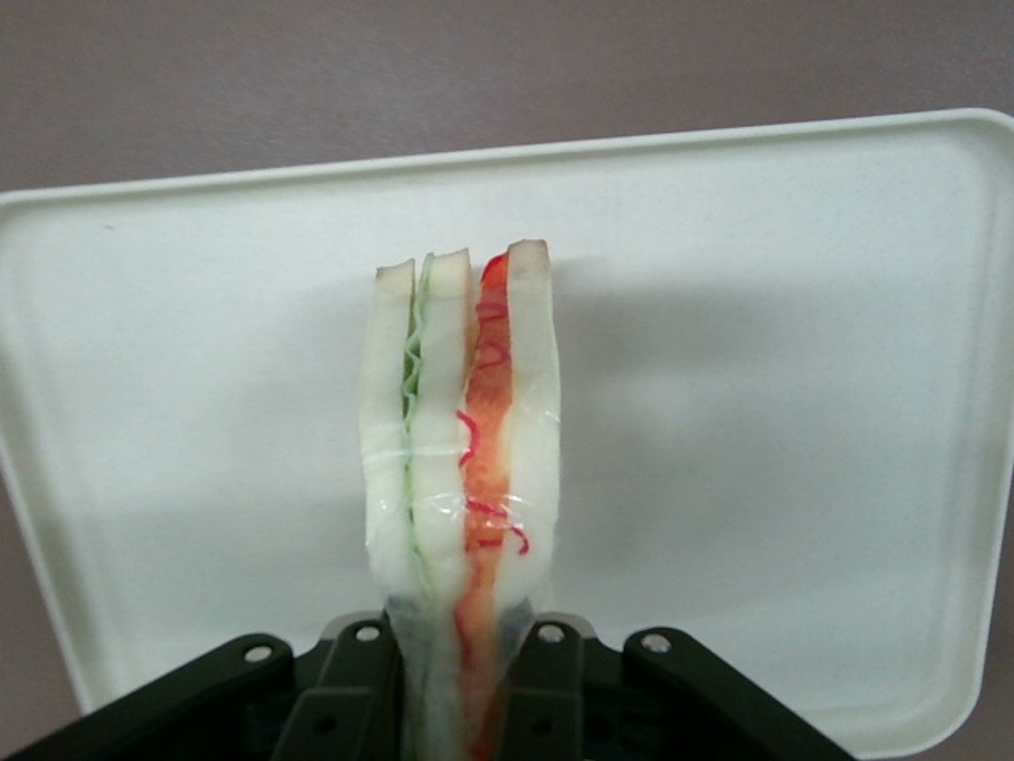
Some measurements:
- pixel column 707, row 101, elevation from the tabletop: 0.0 centimeters
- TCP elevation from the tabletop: 8.0 centimeters
